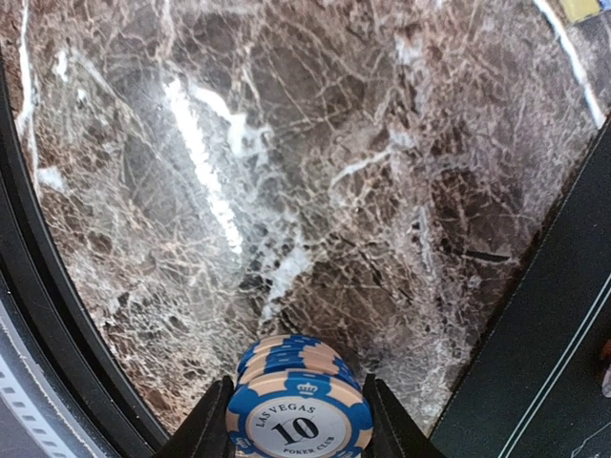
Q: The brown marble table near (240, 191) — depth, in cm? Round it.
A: Close to 9 cm.
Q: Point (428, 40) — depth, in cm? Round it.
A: Close to 8 cm.
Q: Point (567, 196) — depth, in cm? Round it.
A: Close to 8 cm.
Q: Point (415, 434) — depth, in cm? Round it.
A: Close to 6 cm.
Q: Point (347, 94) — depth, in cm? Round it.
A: Close to 8 cm.
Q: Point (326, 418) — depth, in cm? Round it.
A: Close to 7 cm.
